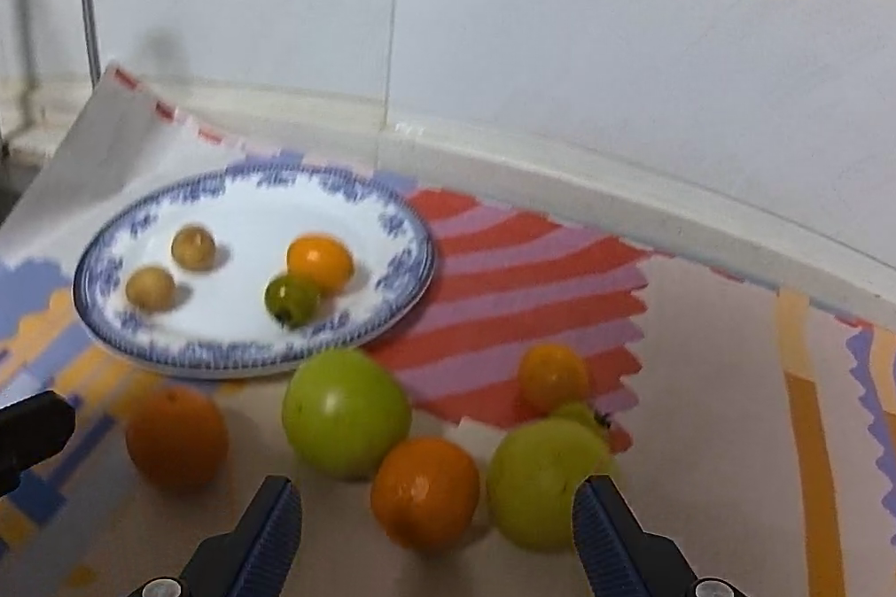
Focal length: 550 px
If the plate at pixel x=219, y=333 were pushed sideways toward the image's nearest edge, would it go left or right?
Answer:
Left.
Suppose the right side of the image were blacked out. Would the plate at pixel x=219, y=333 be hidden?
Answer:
No.
